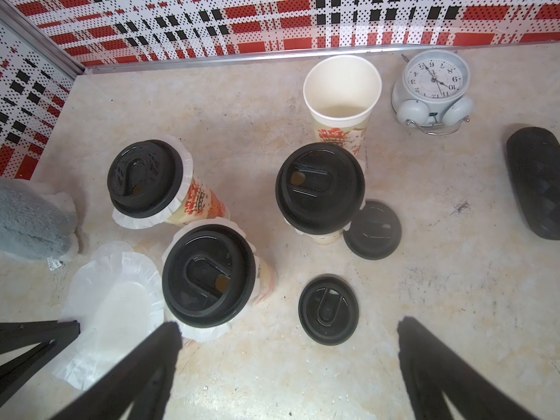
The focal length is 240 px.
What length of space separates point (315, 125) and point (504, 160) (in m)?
0.328

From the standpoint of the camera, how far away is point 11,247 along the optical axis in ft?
1.388

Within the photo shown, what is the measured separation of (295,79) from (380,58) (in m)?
0.179

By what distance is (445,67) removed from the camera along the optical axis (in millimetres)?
391

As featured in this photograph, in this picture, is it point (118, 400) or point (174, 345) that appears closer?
point (118, 400)

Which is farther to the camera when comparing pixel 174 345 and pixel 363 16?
pixel 363 16

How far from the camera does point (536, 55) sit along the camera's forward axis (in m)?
0.412

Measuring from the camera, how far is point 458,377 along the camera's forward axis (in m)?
0.064

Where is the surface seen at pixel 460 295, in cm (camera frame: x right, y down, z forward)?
(25.9, 11.4, 33.2)

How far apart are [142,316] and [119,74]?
25.26 inches

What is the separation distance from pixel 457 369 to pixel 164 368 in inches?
3.79

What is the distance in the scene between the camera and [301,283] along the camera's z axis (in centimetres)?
38.2

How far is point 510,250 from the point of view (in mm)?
335

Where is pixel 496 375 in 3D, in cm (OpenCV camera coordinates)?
(28.0, 20.0, 29.9)

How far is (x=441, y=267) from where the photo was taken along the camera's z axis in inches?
13.66

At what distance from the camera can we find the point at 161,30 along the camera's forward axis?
0.563 meters

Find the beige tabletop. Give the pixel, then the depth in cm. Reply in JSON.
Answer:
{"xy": [456, 291], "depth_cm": 33.4}

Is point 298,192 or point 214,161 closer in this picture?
point 298,192
